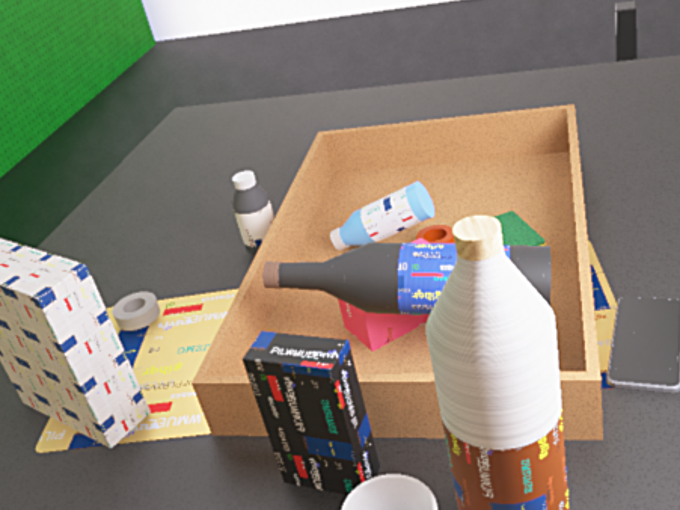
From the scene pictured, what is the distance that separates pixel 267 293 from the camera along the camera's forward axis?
1013 mm

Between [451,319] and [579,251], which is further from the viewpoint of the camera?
[579,251]

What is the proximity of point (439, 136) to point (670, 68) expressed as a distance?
47.4 cm

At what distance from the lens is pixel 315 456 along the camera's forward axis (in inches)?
29.03

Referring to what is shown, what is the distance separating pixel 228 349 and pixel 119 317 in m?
0.240

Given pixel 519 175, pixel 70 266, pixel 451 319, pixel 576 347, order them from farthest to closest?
pixel 519 175 > pixel 576 347 > pixel 70 266 > pixel 451 319

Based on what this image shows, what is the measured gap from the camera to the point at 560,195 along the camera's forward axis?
1125 millimetres

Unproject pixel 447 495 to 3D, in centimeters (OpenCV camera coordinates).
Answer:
(9.7, 21.9, 73.1)

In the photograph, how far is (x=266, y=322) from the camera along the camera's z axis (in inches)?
39.47

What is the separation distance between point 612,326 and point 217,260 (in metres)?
0.565

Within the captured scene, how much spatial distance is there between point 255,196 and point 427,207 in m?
0.244

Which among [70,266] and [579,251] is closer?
[70,266]

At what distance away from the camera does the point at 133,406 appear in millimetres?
887

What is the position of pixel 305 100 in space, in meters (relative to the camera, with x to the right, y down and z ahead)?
(-0.072, -0.321, 1.651)

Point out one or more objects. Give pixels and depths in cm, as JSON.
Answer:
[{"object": "box", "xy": [53, 337], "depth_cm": 79.4}, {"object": "phone", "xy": [647, 344], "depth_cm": 83.2}, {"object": "bottle", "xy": [252, 210], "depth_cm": 112.1}]

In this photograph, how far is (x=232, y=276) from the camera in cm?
112.4

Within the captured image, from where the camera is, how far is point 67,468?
86.0 cm

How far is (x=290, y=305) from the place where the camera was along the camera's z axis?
40.57 inches
